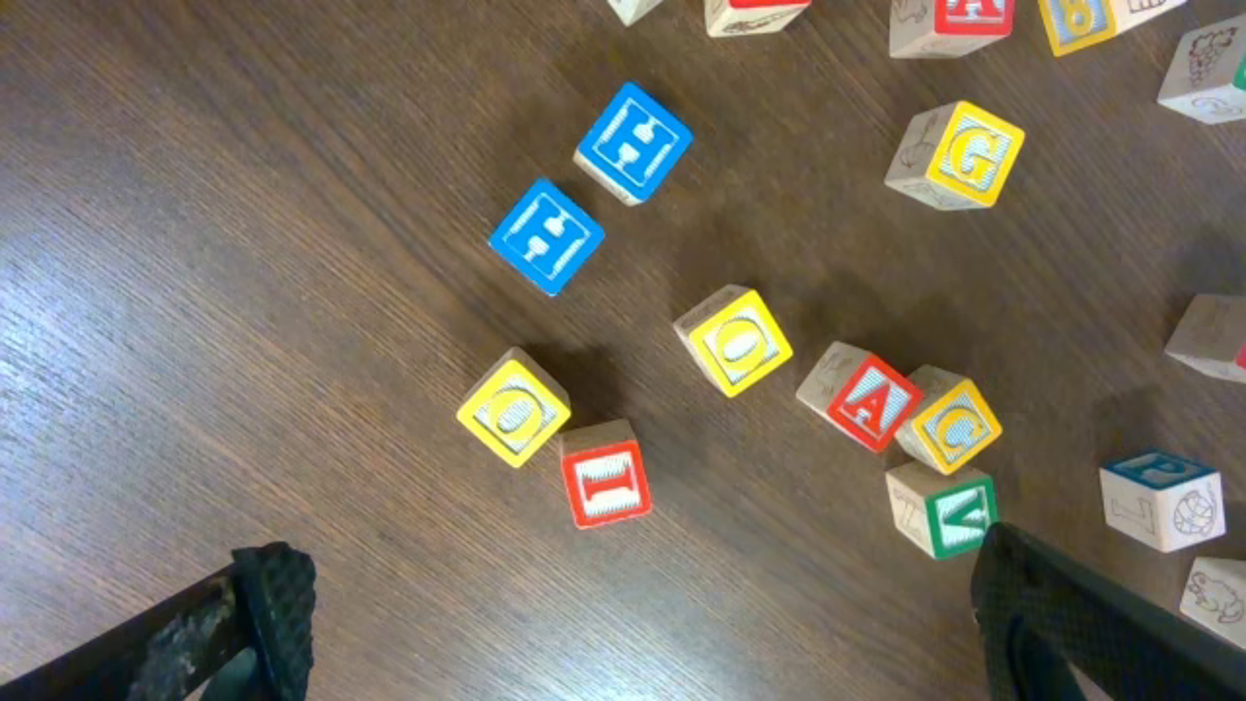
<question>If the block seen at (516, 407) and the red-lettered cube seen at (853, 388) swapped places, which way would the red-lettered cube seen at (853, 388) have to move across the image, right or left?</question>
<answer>left</answer>
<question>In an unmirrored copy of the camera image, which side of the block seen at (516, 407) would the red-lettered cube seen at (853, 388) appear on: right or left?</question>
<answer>right</answer>
